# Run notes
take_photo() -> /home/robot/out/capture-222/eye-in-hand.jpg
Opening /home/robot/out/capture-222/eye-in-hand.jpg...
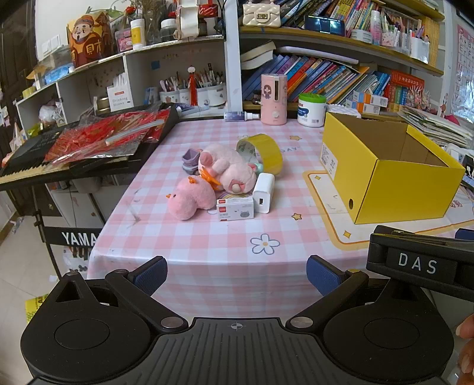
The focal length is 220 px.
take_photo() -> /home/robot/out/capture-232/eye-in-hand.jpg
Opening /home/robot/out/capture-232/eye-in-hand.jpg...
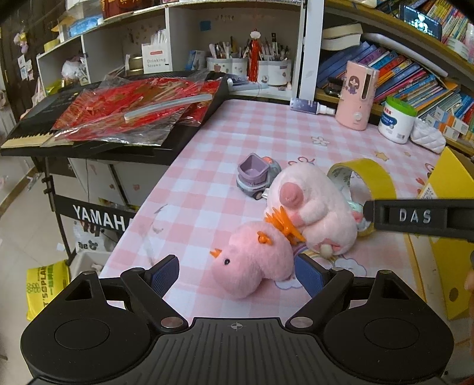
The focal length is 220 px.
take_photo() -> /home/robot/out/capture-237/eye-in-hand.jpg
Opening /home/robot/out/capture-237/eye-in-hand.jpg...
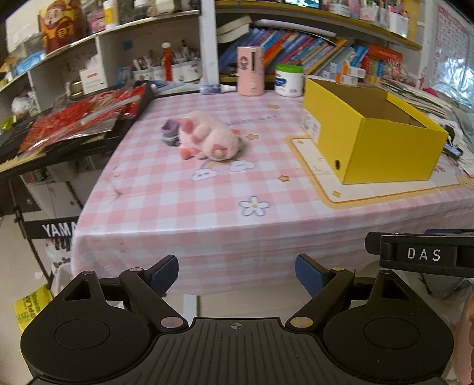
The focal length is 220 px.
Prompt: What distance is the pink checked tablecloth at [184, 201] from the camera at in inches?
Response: Around 11.9 inches.

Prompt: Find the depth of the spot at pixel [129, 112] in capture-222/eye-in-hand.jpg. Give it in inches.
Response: Around 26.4 inches.

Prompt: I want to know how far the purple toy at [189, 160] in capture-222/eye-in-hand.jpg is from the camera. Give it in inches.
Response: Around 16.6 inches.

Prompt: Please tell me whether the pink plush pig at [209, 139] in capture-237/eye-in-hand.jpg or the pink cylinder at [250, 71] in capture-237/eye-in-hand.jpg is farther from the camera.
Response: The pink cylinder.

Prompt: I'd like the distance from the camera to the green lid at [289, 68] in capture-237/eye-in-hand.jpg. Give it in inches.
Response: Around 23.7 inches.

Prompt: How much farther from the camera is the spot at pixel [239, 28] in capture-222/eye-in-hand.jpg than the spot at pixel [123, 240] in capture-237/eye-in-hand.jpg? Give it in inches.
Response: 11.1 inches.

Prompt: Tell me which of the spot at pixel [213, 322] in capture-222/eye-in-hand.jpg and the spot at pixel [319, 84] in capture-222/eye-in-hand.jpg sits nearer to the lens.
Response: The spot at pixel [213, 322] in capture-222/eye-in-hand.jpg.

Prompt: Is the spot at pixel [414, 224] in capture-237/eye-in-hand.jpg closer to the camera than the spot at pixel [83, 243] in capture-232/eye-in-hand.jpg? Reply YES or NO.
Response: YES.

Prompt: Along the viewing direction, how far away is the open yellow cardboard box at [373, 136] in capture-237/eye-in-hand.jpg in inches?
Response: Around 10.3 inches.

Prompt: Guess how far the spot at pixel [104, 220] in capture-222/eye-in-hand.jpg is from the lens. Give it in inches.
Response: Around 45.2 inches.

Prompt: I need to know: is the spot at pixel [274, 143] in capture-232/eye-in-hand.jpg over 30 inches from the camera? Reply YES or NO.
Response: NO.

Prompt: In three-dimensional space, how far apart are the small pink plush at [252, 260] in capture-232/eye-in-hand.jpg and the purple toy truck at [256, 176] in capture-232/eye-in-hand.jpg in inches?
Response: Around 4.6 inches.

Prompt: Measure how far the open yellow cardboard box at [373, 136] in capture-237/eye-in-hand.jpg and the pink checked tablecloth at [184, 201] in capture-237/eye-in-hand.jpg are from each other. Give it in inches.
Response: Around 11.3 inches.

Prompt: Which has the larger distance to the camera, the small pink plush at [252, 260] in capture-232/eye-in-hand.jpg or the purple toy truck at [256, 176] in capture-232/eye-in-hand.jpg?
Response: The purple toy truck.

